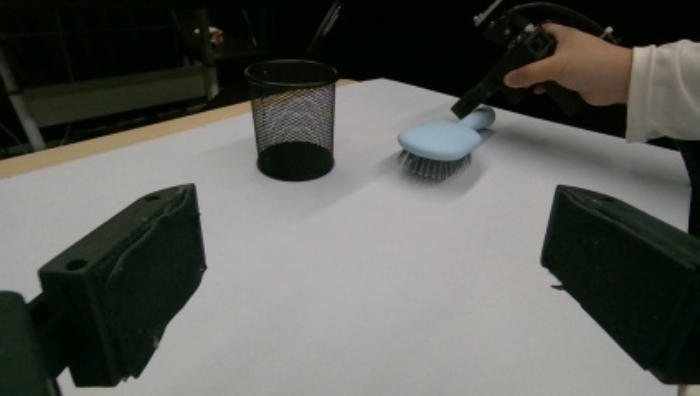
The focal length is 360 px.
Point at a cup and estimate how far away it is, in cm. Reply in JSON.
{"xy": [293, 121], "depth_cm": 32.4}
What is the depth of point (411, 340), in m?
0.213
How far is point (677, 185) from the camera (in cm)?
40.5
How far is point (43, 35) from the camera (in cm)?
164.2
